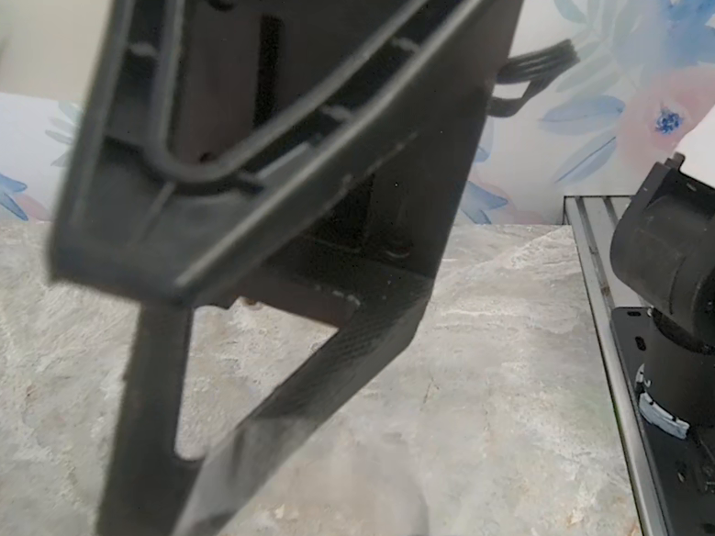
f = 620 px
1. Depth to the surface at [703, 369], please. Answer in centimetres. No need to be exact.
34 centimetres
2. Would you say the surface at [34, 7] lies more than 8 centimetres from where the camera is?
yep
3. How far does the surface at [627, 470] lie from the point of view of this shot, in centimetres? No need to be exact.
37 centimetres
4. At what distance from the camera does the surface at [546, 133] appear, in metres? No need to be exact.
0.63 metres
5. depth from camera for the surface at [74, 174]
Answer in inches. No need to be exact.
3 inches
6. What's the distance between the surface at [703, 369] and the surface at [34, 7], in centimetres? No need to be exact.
36 centimetres
